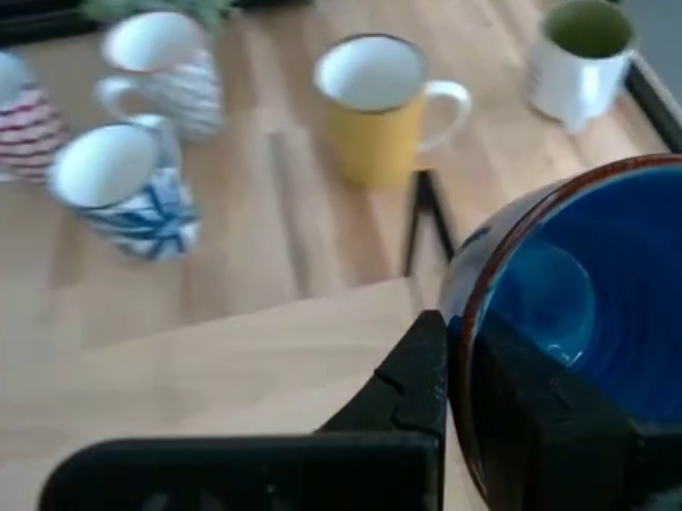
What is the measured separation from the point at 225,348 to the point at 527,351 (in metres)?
0.33

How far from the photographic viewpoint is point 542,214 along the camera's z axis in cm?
8.6

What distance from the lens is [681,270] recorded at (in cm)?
12.3

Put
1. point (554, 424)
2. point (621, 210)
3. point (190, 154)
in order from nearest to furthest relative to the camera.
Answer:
1. point (554, 424)
2. point (621, 210)
3. point (190, 154)

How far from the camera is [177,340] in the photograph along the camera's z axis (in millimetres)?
396

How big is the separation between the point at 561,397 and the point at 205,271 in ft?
1.44

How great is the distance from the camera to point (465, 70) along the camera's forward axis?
0.57 metres

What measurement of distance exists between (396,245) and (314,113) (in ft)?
0.64

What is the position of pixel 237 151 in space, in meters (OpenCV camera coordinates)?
(-0.107, -0.110, 0.545)

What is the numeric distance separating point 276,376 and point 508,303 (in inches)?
9.98

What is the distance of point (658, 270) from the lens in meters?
0.13

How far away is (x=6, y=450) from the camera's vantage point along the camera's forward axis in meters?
0.37

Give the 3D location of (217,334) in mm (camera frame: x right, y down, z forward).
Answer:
(-91, 60, 395)

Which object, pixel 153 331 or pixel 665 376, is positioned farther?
pixel 153 331

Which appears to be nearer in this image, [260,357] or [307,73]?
[260,357]

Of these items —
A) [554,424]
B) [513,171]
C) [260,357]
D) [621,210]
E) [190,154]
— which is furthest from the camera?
[190,154]

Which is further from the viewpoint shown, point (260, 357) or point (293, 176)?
point (293, 176)

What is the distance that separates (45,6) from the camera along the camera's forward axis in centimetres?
67.4

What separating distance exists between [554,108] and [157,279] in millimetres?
431

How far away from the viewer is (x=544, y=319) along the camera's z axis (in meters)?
0.15

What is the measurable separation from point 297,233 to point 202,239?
0.09 meters

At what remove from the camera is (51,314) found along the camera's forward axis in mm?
471

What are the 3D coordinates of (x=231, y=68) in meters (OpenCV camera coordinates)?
(-0.128, -0.223, 0.611)
